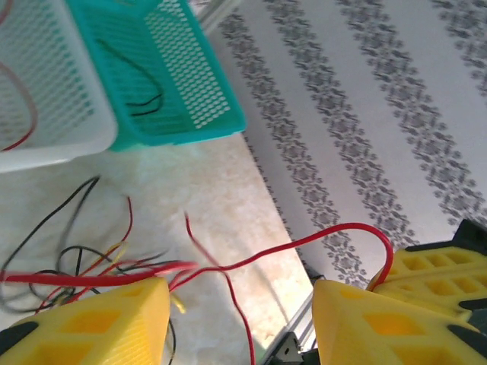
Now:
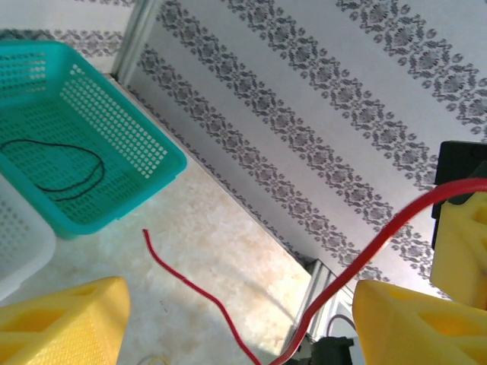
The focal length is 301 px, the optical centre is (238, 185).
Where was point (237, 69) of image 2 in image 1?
[317, 61]
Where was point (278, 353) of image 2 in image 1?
[265, 347]
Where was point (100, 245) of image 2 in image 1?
[137, 170]
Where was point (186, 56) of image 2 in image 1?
[270, 32]
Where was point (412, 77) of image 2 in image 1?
out of view
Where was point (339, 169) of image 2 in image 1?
[382, 192]
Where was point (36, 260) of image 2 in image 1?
[94, 143]
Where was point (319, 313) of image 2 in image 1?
[312, 326]
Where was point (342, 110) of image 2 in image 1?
[409, 134]
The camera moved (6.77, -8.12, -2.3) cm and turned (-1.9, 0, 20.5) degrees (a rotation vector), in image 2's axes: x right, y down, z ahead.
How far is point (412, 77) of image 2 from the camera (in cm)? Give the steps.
Same point in image 1: out of view, so can't triangulate
Depth ≈ 53.5 cm
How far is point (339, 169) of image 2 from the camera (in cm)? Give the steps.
Same point in image 1: (382, 192)
Lens distortion: small
Without the rotation = (382, 192) rotated by (1.9, 0, -20.5) degrees = (374, 131)
Disparity in y = 131 - 169 = -38 px
Pixels from centre = 131 - 185 = -54 px
Depth = (focal length * move down - pixels from centre * move ahead) / disparity = (301 * (-8.12) - (-54) * (-2.3)) / (-38) = (-2444.12 - 124.2) / (-38) = -2568.32 / (-38) = 67.6 cm
